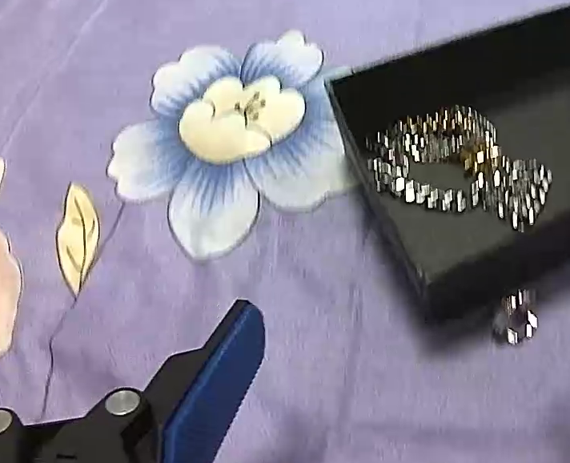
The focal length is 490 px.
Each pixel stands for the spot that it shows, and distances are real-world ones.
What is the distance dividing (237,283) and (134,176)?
0.276ft

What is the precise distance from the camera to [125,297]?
7.91 inches

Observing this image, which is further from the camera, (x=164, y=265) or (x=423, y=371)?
(x=164, y=265)

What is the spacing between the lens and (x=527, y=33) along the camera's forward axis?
0.179 meters

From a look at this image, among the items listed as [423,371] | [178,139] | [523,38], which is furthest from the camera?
[178,139]

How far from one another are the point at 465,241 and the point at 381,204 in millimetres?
47

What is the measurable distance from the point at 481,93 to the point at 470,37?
0.112 feet

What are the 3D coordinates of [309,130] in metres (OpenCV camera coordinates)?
(0.011, -0.046, 0.225)

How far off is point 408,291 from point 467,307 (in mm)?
24

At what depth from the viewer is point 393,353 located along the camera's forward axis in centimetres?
16.4

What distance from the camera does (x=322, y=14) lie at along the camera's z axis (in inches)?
10.53

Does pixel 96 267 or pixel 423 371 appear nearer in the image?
pixel 423 371

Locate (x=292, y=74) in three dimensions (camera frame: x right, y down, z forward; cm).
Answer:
(0.2, -8.1, 24.7)

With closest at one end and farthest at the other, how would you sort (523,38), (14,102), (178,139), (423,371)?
(423,371) < (523,38) < (178,139) < (14,102)

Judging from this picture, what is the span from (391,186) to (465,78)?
58 millimetres

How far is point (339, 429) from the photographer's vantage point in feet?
0.508

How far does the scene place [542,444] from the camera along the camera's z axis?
0.438 ft

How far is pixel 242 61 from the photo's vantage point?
0.262 metres

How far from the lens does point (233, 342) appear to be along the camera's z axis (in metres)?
0.108

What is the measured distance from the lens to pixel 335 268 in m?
0.187

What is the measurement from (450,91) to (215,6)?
0.176 meters

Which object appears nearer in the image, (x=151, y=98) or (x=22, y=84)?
(x=151, y=98)

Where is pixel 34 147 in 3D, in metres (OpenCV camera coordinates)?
(-0.152, -0.043, 0.262)
